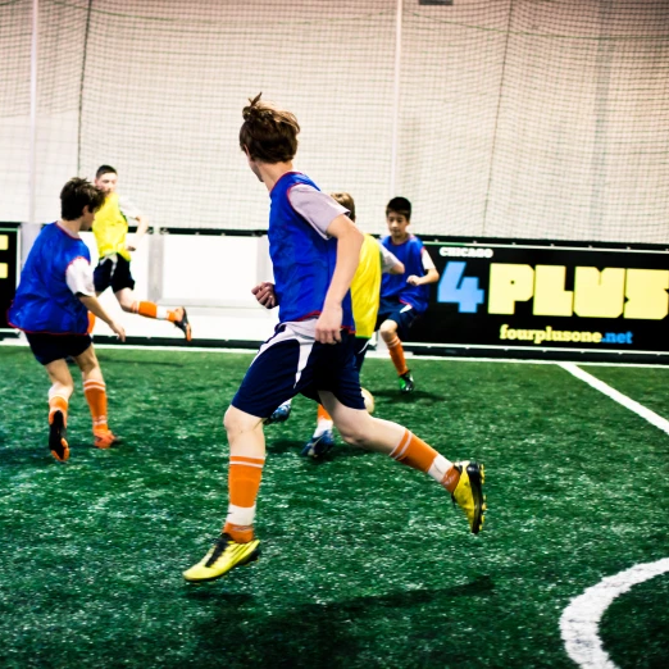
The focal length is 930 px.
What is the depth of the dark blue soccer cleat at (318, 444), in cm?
506.6
